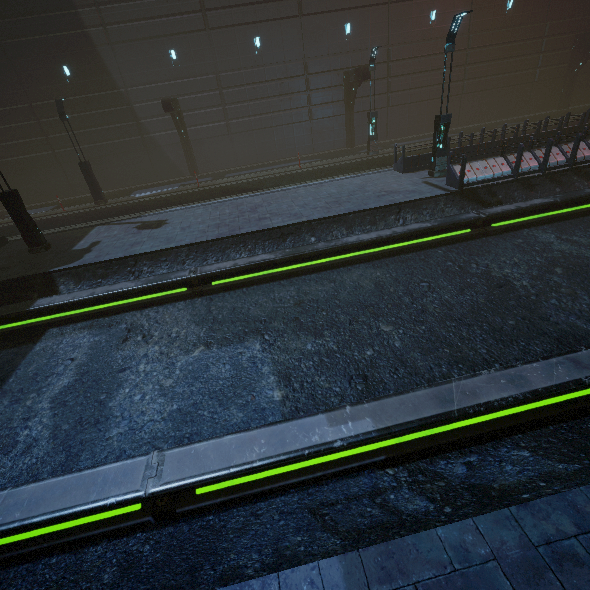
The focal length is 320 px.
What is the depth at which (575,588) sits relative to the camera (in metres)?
2.93

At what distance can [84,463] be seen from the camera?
19.1 feet

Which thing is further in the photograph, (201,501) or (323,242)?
(323,242)

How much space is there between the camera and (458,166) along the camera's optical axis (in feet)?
42.1

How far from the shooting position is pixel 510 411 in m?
5.37

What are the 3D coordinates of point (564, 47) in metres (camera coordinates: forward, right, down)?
(24.06, 20.28, -18.66)

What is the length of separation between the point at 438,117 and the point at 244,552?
15.5 meters

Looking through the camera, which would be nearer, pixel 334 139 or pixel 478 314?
pixel 478 314

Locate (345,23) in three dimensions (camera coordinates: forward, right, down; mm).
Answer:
(20952, 3342, -18051)

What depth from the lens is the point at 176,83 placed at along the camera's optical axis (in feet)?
67.9

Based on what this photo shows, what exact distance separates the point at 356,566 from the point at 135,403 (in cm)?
544

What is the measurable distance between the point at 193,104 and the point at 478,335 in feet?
74.7

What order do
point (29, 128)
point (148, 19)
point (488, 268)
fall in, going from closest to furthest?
1. point (488, 268)
2. point (148, 19)
3. point (29, 128)

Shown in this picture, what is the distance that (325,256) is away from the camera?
35.7ft

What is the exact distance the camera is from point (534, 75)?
24674mm

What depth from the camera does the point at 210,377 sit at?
7231 millimetres

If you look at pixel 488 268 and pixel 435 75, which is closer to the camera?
pixel 488 268

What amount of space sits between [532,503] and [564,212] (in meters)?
12.0

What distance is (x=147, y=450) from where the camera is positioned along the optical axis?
19.3 ft

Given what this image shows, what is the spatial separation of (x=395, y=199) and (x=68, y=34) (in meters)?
21.9

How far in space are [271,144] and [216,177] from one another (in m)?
5.33

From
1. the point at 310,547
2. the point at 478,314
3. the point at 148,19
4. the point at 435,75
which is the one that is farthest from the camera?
the point at 435,75

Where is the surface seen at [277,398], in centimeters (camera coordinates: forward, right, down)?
(649, -36, 208)
